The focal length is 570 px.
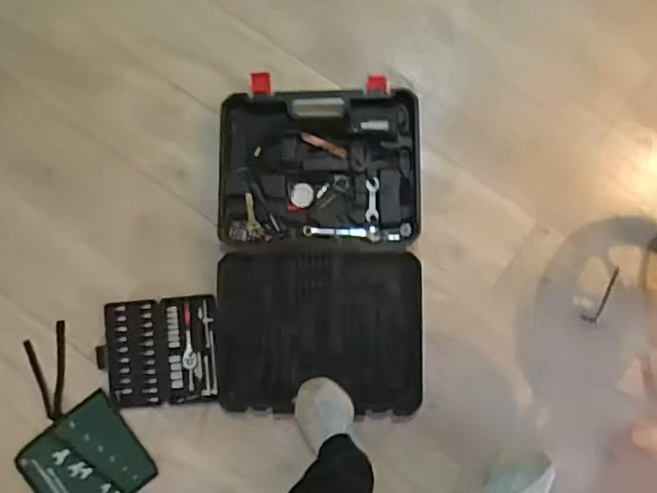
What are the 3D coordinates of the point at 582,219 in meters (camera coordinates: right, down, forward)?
(0.509, -0.054, 1.155)

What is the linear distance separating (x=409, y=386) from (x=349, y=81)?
2.075 feet

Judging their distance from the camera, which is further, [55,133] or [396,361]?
[55,133]

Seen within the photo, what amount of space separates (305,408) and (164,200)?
52.6 cm

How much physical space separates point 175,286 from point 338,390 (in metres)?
0.402

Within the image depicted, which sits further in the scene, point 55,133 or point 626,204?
point 55,133

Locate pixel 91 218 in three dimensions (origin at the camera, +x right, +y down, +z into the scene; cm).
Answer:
(-51.1, -6.0, 123.0)

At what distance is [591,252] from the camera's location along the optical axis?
1.165 meters

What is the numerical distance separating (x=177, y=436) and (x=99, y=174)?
23.17 inches

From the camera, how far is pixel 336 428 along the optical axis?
109.9 centimetres

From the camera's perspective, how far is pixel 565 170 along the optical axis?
3.789 feet

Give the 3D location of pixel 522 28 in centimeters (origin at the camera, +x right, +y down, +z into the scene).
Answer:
(37.6, -42.3, 111.6)

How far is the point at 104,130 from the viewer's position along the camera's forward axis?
4.138 ft

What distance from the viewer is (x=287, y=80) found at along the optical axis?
3.892 feet

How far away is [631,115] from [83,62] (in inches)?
45.99

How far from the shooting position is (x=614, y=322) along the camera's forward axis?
3.834ft

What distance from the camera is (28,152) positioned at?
4.178 ft

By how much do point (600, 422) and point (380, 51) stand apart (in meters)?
0.896

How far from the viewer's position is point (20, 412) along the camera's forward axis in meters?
1.251

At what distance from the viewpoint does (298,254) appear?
1.157 m
